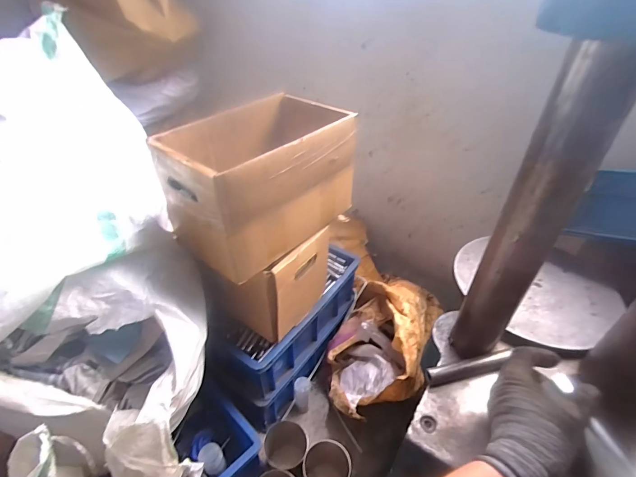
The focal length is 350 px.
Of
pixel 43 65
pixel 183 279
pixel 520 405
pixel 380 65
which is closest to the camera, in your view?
pixel 520 405

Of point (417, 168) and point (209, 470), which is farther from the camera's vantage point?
point (417, 168)

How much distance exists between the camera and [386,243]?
49.54 inches

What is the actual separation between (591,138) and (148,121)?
123.2 cm

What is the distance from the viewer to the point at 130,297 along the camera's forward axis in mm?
506

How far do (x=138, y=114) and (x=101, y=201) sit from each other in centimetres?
51.3

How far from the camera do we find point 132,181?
2.747 ft

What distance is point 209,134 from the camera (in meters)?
0.611

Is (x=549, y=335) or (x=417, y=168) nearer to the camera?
(x=549, y=335)

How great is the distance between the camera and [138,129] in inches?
35.29

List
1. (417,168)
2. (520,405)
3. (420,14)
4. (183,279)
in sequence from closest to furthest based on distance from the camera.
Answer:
(520,405)
(183,279)
(420,14)
(417,168)

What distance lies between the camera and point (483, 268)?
1.481 feet

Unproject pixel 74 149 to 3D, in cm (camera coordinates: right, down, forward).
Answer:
(-51.0, -18.7, 72.7)

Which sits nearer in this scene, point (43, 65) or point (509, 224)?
point (509, 224)

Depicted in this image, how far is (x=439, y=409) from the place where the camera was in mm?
460

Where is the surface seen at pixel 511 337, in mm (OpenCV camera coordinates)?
(296, 152, 530)

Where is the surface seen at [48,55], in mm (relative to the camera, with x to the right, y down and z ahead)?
(-532, -363, 687)

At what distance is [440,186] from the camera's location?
1.043 meters

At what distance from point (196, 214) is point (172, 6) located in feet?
2.740

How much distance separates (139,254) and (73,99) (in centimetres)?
45.8

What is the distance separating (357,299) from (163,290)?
558 mm

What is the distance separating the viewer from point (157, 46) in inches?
39.32

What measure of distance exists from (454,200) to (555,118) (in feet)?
2.413
